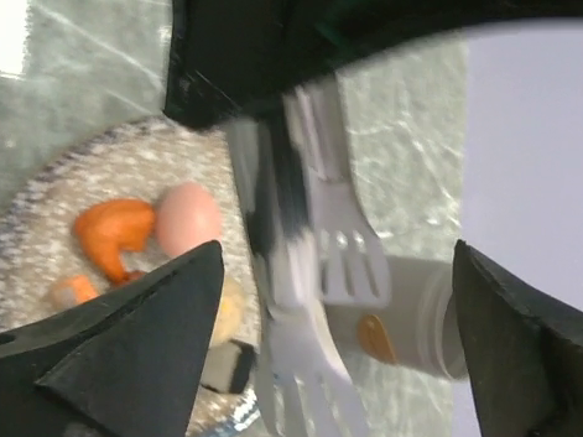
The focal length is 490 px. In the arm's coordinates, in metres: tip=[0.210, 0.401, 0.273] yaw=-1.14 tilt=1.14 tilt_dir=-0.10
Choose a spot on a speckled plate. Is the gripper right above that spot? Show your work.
Speckled plate: pixel (149, 155)
Spot straight below the gripper: (65, 227)
Offset right in the image ~ 0.056 m
Offset up in the image ~ 0.052 m
Image right, in the arm's axes = (cos(yaw), sin(yaw)) = (cos(-1.14), sin(-1.14)) = (0.418, -0.909)
Image up, in the arm's axes = (-sin(yaw), cos(yaw)) = (0.909, 0.418)
Move = offset right * image right + offset up * image up = 0.056 * (0.418, -0.909) + 0.052 * (0.909, 0.418) = (0.071, -0.029) m
Target = tip + move = (0.210, 0.401) + (0.071, -0.029) = (0.281, 0.372) m
Length of the move = sqrt(0.071**2 + (-0.029)**2) = 0.077 m
Lined up (within 0.02 m)? 0.077 >= 0.02, so no
